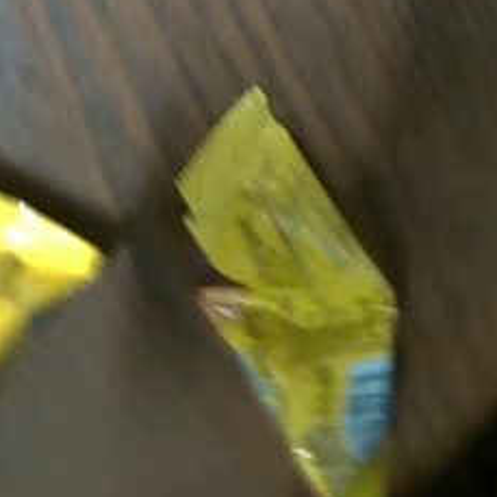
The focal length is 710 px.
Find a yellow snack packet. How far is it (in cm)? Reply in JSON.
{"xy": [304, 317], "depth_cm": 18.6}
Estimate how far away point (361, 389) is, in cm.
18.2
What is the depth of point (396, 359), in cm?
21.9
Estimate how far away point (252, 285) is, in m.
0.181
